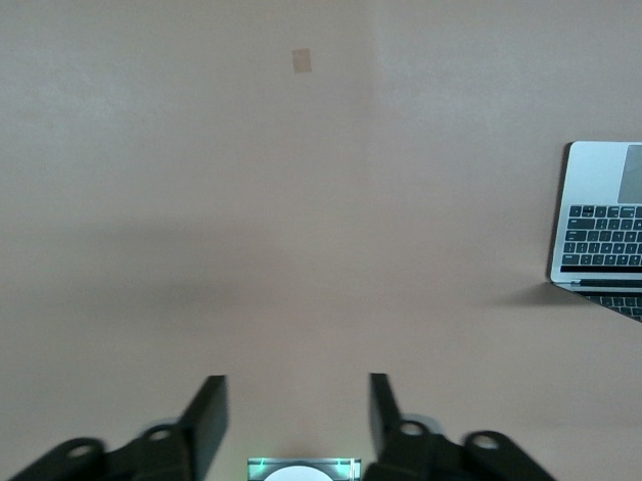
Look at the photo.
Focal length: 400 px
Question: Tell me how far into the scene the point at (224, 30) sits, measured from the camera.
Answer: 53.0 centimeters

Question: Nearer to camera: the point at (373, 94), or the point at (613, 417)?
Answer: the point at (373, 94)

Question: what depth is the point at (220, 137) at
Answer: 56.0 centimeters

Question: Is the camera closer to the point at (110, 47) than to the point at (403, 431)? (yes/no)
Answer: no

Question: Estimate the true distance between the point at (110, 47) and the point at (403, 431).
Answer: 61.1 centimeters

